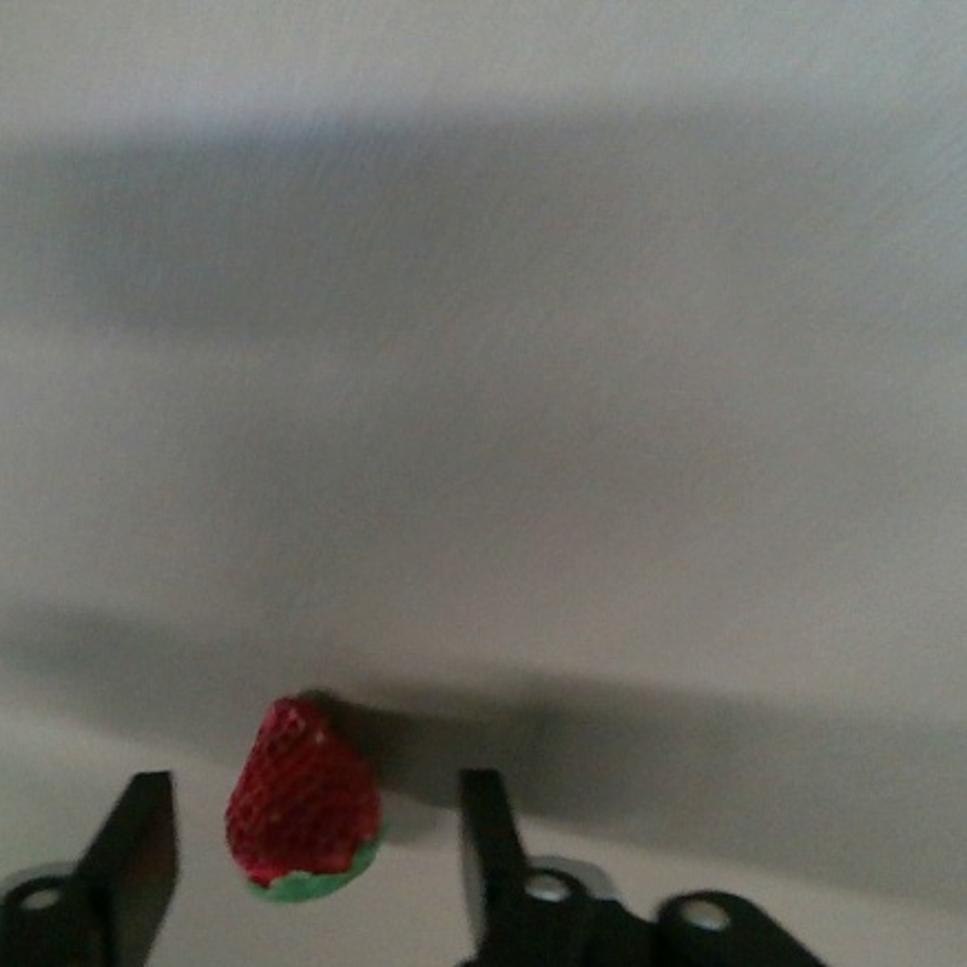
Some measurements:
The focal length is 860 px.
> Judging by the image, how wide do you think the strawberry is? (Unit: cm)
Approx. 2.9 cm
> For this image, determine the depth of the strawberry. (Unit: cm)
Approx. 16.0 cm
